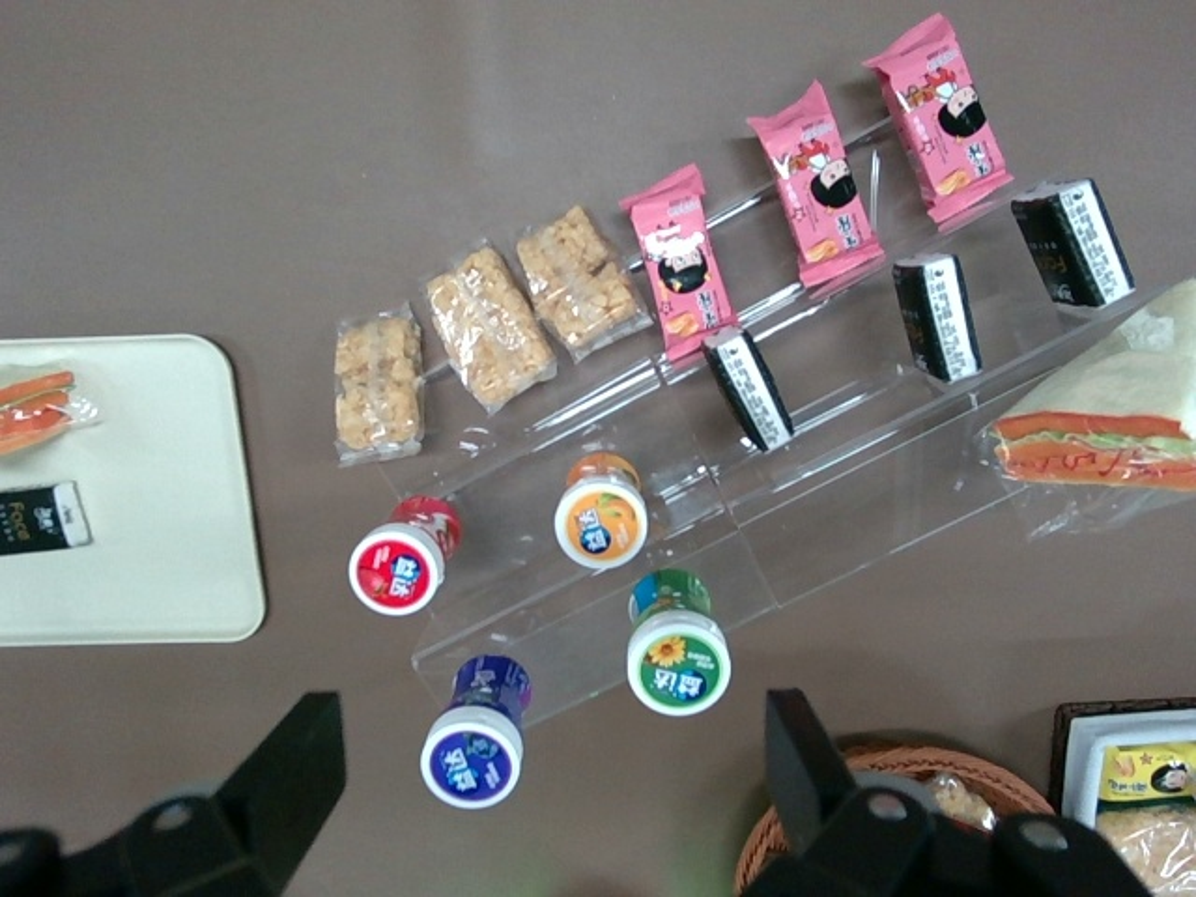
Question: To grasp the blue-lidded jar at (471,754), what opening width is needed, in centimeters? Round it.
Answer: Close to 5 centimeters.

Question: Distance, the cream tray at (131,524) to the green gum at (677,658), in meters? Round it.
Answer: Looks like 0.50 meters.

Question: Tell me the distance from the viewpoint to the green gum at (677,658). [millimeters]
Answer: It's about 377 millimeters away.

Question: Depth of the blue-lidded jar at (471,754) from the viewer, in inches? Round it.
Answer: Looks like 15 inches.

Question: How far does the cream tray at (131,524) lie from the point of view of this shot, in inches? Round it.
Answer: I'd estimate 24 inches.

